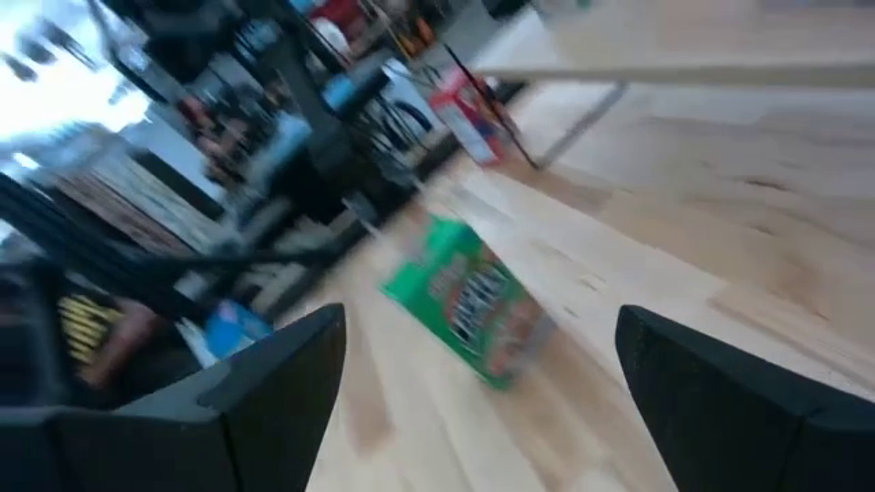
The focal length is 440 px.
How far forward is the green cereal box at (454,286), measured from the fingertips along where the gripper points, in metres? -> Still 0.183 m.
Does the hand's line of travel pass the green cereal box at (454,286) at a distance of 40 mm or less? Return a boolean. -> false
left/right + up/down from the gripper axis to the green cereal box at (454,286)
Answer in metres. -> The gripper should go 0.003 m to the left and 0.076 m down.
